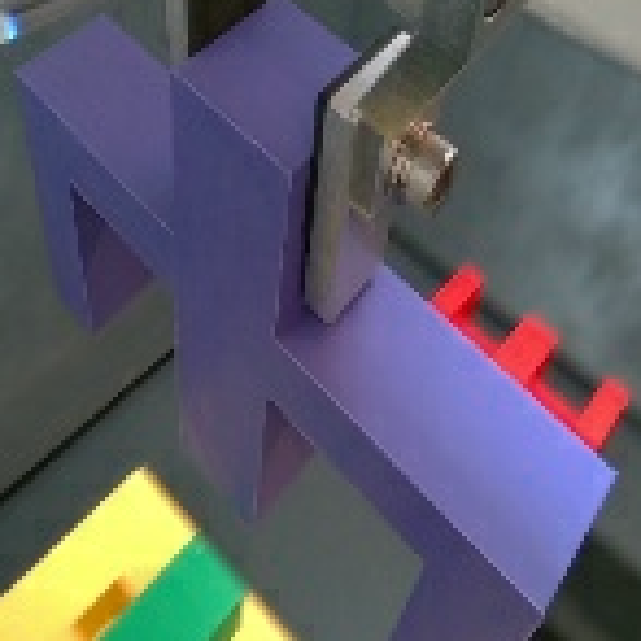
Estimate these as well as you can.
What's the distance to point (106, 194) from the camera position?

16.4 centimetres.

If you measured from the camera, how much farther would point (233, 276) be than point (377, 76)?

2.5 centimetres.

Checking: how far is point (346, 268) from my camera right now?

13.3 centimetres.

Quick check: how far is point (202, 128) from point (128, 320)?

40.5 centimetres.

